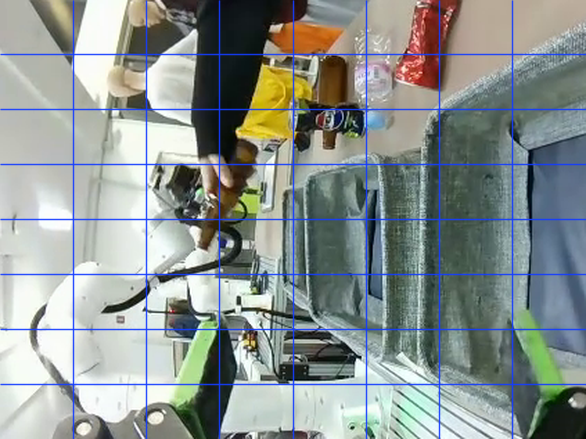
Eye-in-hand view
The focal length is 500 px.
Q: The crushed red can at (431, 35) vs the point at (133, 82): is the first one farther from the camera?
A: No.
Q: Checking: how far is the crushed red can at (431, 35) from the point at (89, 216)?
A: Roughly 519cm.
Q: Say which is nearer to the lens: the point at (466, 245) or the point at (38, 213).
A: The point at (466, 245).
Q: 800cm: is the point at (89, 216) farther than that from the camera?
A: No.
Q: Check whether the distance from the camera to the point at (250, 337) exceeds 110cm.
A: Yes.
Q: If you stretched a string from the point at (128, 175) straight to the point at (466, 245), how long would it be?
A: Roughly 526cm.
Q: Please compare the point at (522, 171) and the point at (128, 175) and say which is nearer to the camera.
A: The point at (522, 171).
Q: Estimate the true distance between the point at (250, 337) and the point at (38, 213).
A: Roughly 230cm.
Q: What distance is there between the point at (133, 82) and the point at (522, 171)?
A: Roughly 256cm.
